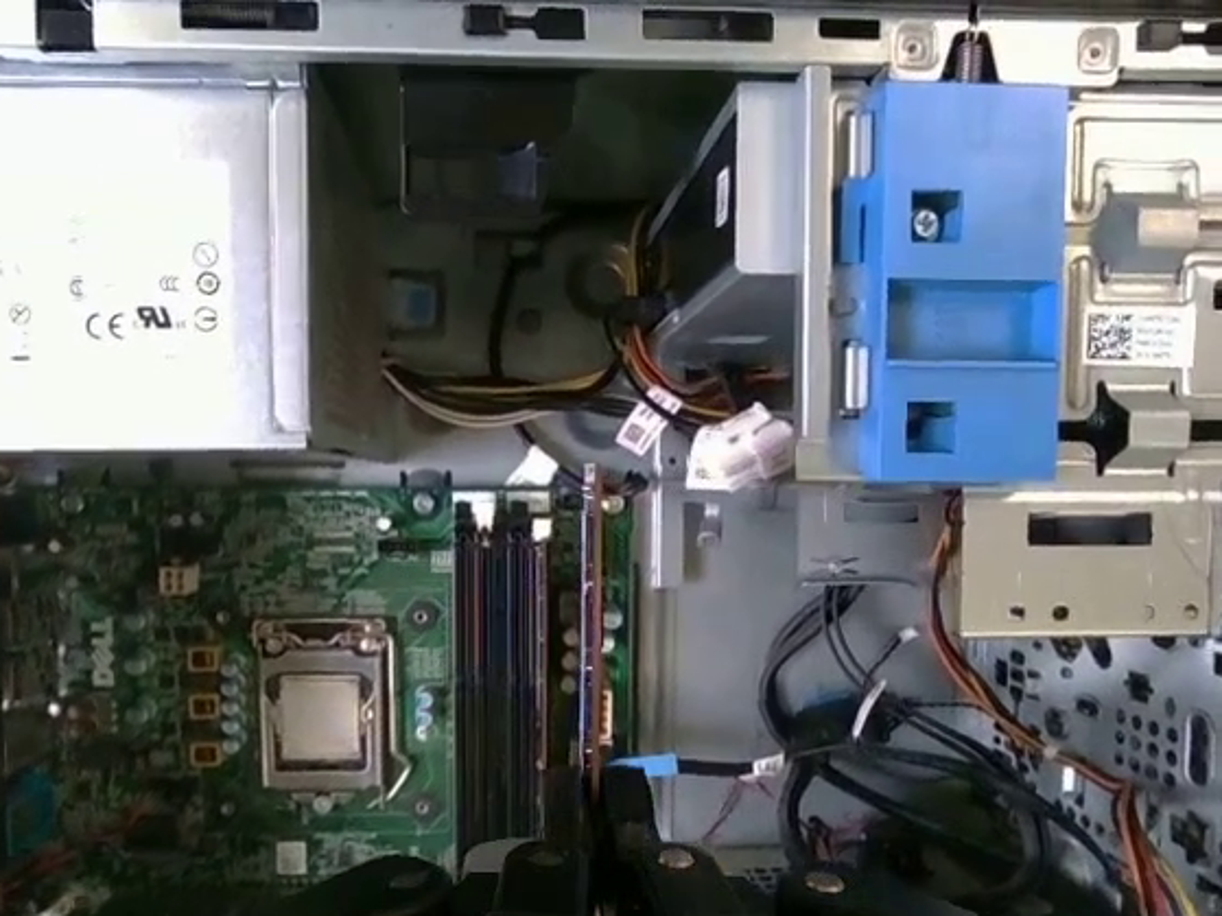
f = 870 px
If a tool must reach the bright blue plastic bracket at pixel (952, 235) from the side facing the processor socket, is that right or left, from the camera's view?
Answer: left
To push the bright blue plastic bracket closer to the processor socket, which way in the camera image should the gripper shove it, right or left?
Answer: left
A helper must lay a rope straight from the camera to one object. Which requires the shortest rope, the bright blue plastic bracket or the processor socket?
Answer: the bright blue plastic bracket
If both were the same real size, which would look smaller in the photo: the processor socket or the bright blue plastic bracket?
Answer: the processor socket
